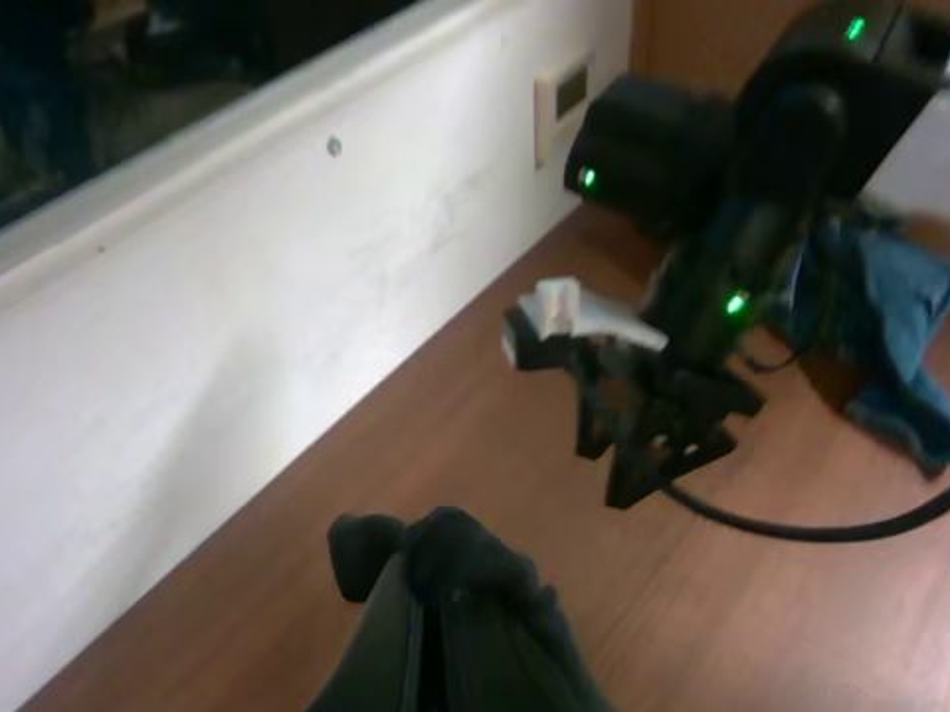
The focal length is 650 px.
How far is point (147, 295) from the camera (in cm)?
53.8
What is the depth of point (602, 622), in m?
0.608
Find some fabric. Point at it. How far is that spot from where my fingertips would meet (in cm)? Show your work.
Where the fingertips would meet: pixel (432, 584), depth: about 9.5 cm
Fabric: pixel (887, 283), depth: about 74.1 cm
Forward = object depth - fingertip depth = 74.1 - 9.5 = 64.6 cm
Right of the fingertips: about 52.3 cm
Down from the fingertips: about -11.9 cm
Distance = sqrt(forward^2 + right^2 + down^2) = sqrt(64.6^2 + 52.3^2 + (-11.9)^2) = 84.0 cm
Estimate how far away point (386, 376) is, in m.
0.862
